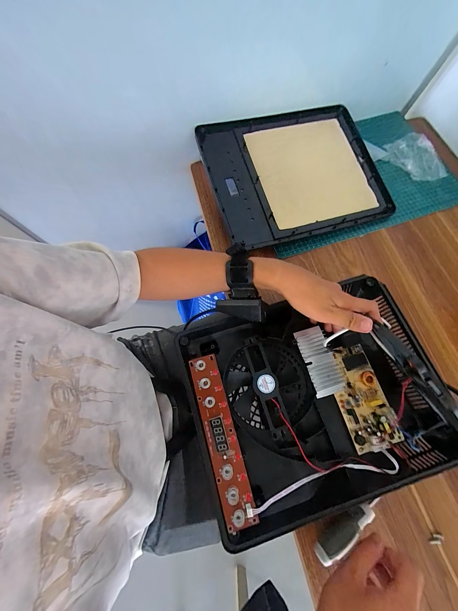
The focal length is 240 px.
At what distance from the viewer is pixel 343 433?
34.9cm

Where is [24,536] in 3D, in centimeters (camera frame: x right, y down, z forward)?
(-15.2, 17.2, 17.9)

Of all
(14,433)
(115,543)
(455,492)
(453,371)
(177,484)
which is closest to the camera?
(14,433)

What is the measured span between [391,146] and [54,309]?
0.725m

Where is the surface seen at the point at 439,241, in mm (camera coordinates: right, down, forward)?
(417, -126, 476)

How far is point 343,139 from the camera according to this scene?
1.675ft

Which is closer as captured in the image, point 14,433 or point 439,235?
point 14,433

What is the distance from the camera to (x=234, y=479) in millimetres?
303

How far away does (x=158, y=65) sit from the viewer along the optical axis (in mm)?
294

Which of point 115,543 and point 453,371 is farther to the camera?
point 453,371

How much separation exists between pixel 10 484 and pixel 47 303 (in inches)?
6.13

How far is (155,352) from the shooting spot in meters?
0.557

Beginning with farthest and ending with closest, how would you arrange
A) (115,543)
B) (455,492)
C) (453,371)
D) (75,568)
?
1. (453,371)
2. (455,492)
3. (115,543)
4. (75,568)

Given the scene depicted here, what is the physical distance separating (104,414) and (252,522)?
0.224m

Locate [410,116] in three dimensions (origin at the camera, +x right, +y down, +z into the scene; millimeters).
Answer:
(465, -486, 617)

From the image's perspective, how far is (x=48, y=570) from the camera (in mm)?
190

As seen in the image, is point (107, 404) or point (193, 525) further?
point (193, 525)

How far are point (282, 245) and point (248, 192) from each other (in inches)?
4.81

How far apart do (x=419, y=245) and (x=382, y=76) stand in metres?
0.367

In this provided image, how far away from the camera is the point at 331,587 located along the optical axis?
237mm

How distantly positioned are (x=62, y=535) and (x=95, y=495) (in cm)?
3.5

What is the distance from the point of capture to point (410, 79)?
533mm

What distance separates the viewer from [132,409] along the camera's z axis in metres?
0.352
